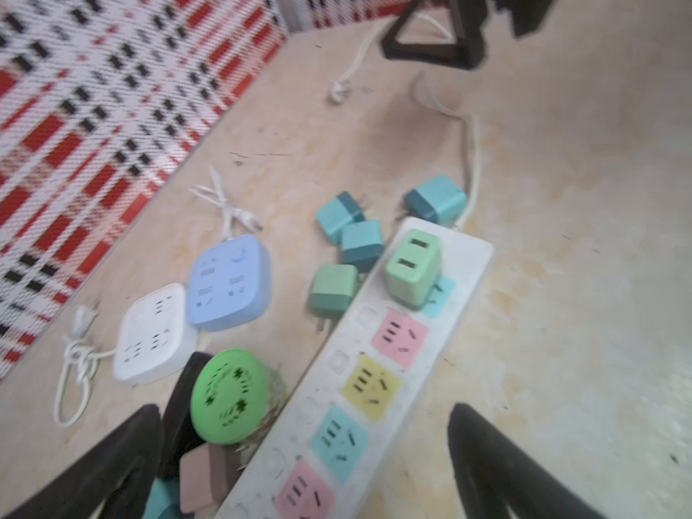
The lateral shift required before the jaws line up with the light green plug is 7.6 centimeters to the right.
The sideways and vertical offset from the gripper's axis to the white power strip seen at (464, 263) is 13.1 centimeters to the right and 2.5 centimeters down.
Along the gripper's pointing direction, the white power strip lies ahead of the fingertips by 14.6 centimeters.
